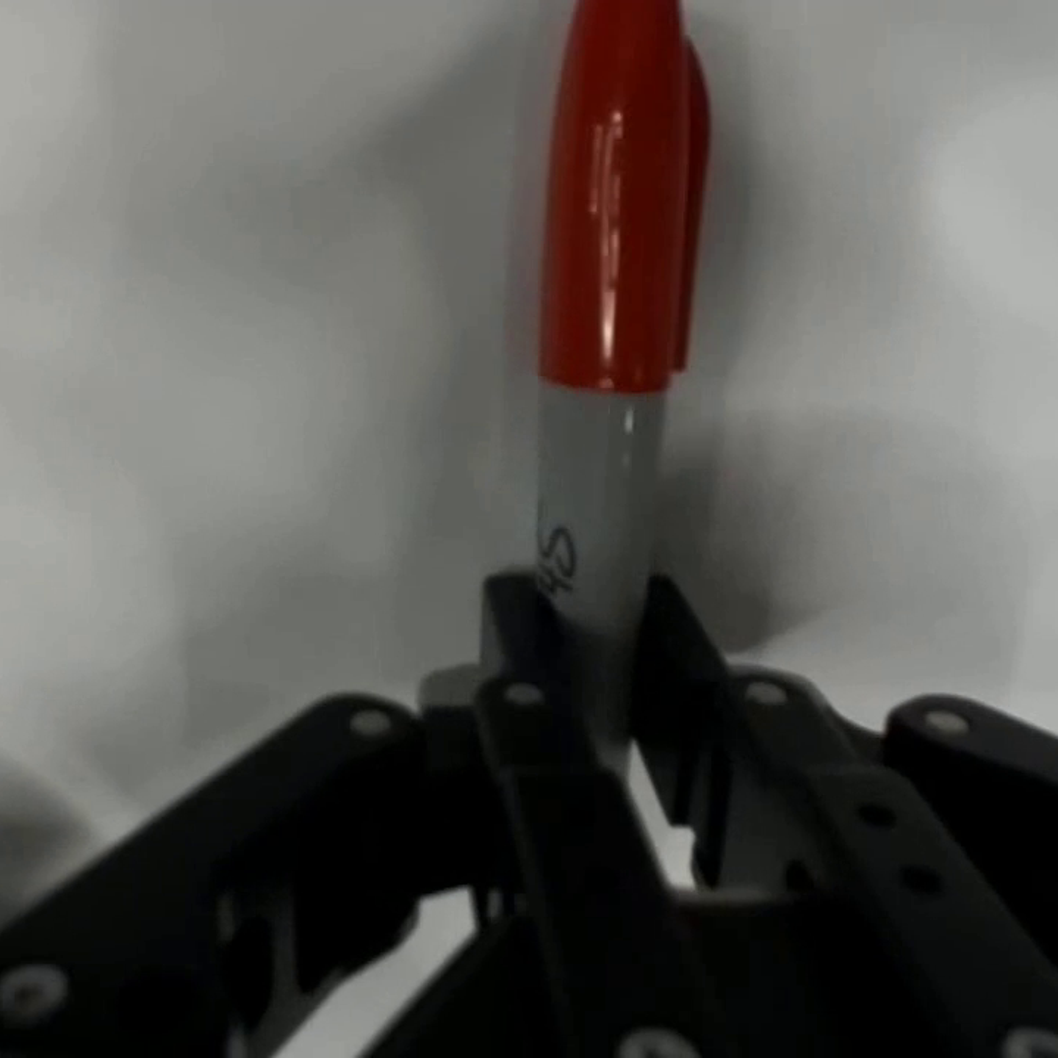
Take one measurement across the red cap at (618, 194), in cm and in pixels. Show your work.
Actual span ~ 1.8 cm
Edges: (548, 190), (687, 198)
Span in pixels = sqrt((687 - 548)**2 + (198 - 190)**2) = 139 px
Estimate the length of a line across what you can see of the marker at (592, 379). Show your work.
Actual span ~ 1.7 cm
Edges: (539, 374), (666, 386)
Span in pixels = sqrt((666 - 539)**2 + (386 - 374)**2) = 128 px
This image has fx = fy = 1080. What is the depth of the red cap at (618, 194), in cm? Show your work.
Distance = focal length * actual span / span in pixels = 1080 * 1.8 / 139 = 14.0 cm
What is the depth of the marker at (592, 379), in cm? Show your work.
Distance = focal length * actual span / span in pixels = 1080 * 1.7 / 128 = 14.3 cm
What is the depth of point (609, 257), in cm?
13.8
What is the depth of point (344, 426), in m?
0.16
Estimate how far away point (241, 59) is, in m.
0.14
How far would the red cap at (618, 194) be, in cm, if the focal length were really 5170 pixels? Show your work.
Distance = focal length * actual span / span in pixels = 5170 * 1.8 / 139 = 66.9 cm
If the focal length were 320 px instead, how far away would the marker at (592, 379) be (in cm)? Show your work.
Distance = focal length * actual span / span in pixels = 320 * 1.7 / 128 = 4.2 cm
